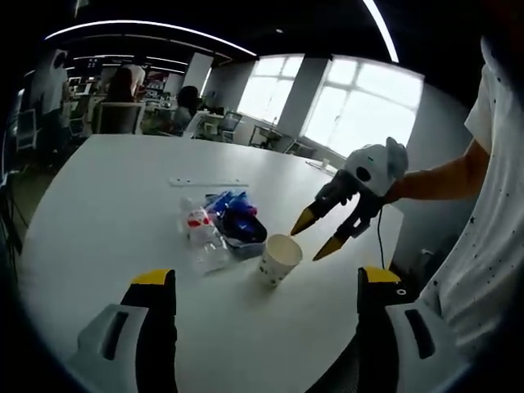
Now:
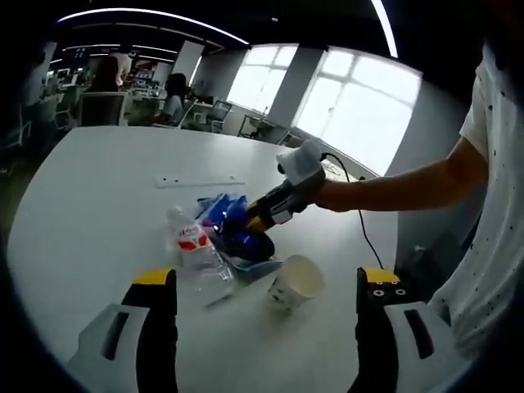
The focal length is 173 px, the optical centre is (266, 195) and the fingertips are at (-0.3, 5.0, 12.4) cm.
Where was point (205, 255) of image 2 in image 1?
[207, 234]
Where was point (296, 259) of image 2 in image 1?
[278, 237]
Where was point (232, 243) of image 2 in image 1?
[231, 227]
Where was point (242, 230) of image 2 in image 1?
[240, 218]
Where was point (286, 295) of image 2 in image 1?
[268, 265]
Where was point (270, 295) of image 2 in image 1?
[258, 267]
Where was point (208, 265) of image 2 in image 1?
[210, 242]
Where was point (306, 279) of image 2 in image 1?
[286, 252]
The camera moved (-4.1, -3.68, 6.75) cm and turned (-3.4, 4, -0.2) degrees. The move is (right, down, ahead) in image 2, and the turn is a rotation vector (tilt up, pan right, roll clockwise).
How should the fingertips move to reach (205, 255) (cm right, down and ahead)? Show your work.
Match in image 1: (207, 234)
Lens distortion: too large to triangulate
Depth by eye ≈ 21.7 cm
Right of the camera ≈ -8.5 cm
Down from the camera ≈ 8.3 cm
From the fingertips = (right, down, depth) - fingertips = (-8.5, 8.3, 21.7) - (-0.3, 5.0, 12.4) = (-8.2, 3.3, 9.3) cm
If I closed now, would that point be between the fingertips? no
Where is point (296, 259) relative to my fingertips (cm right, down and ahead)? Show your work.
Match in image 1: (278, 237)
Lens distortion: too large to triangulate
Depth by eye ≈ 23.6 cm
Right of the camera ≈ 4.4 cm
Down from the camera ≈ 9.3 cm
From the fingertips = (right, down, depth) - fingertips = (4.4, 9.3, 23.6) - (-0.3, 5.0, 12.4) = (4.7, 4.3, 11.2) cm
If I closed now, would that point be between the fingertips? no
